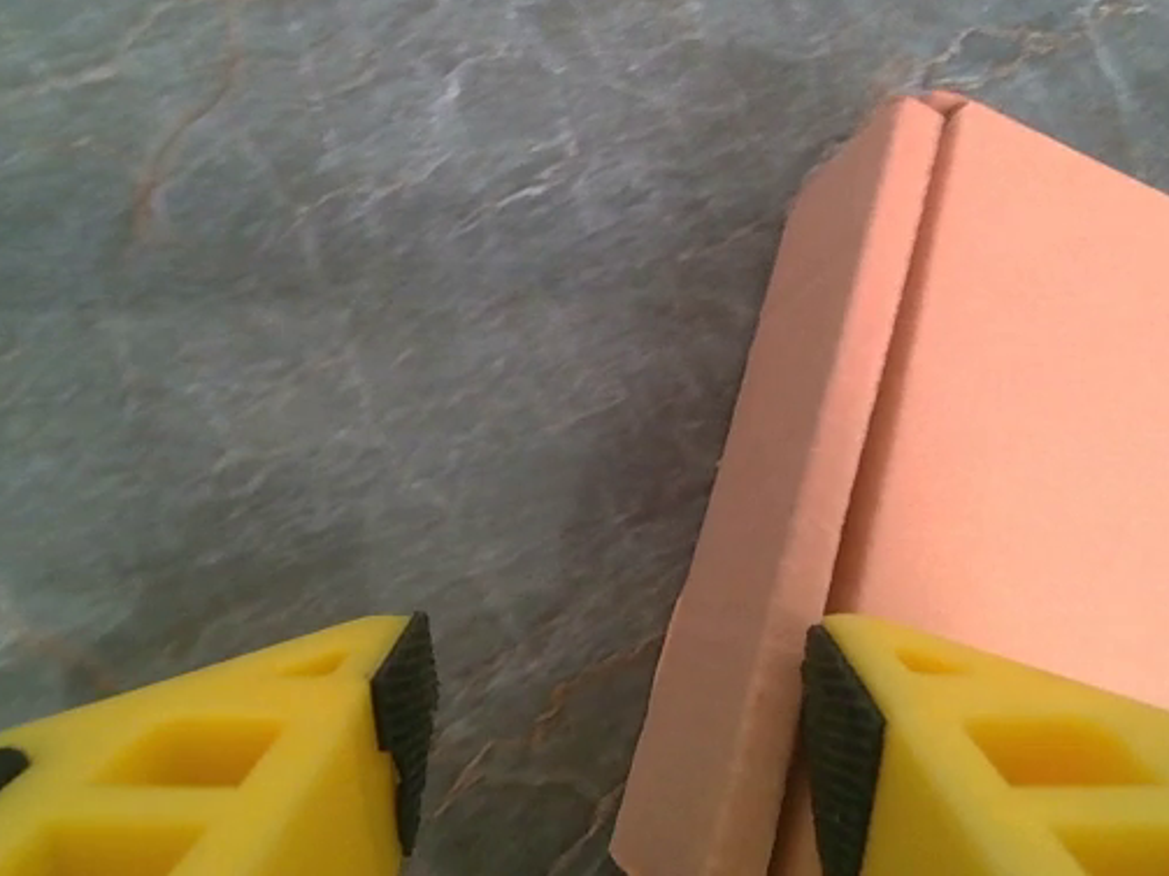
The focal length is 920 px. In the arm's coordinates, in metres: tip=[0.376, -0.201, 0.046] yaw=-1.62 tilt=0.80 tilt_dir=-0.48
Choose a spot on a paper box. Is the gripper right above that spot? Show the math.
Paper box: at (1105, 435)
Going straight down, the gripper lands at: (519, 634)
Gap right in the picture ≈ 0.076 m
Gap up in the picture ≈ 0.026 m
Picture right, in the arm's axes = (cos(yaw), sin(yaw)) = (cos(-1.62), sin(-1.62)) = (-0.049, -0.999)
Picture up, in the arm's axes = (-sin(yaw), cos(yaw)) = (0.999, -0.049)
Move = gap right × picture right + gap up × picture up = 0.076 × (-0.049, -0.999) + 0.026 × (0.999, -0.049) = (0.022, -0.077) m
Target = tip + move = (0.376, -0.201) + (0.022, -0.077) = (0.398, -0.278) m
Distance to move = √(0.022² + (-0.077)²) = 0.080 m
Lined up (within 0.02 m)? 0.080 ≥ 0.02, so no
